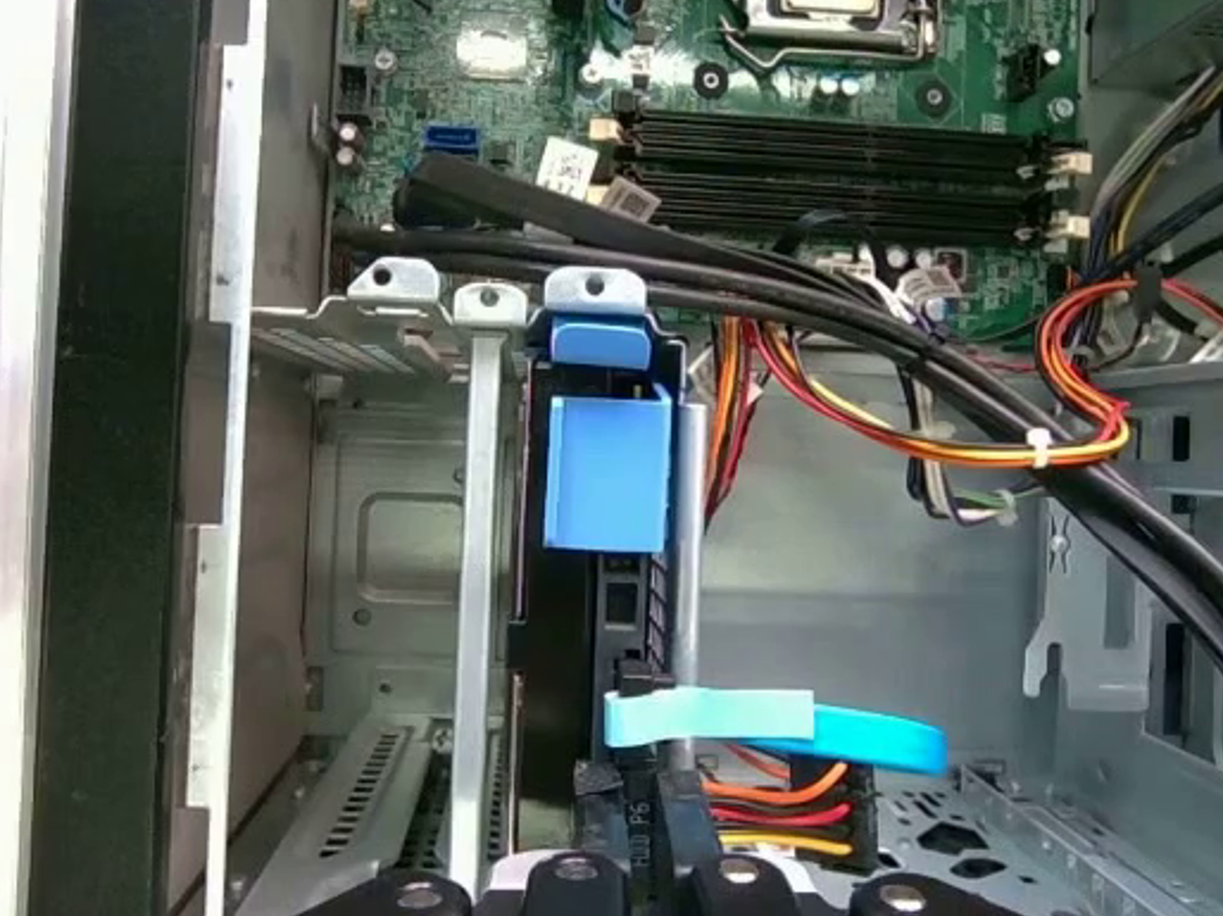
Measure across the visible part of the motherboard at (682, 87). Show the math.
Real size ≈ 24.5 cm
Edge pixels: (338, 82), (1075, 94)
Size in the image = √((1075 - 338)² + (94 - 82)²) = 737 px
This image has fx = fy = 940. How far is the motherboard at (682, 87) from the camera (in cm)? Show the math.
Depth = focal length × real size / size in the image = 940 × 24.5 / 737 = 31.2 cm
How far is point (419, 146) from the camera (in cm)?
30.0
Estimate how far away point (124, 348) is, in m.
0.14
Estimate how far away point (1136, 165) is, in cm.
30.6
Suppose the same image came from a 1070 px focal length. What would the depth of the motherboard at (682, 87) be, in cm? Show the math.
Depth = focal length × real size / size in the image = 1070 × 24.5 / 737 = 35.6 cm
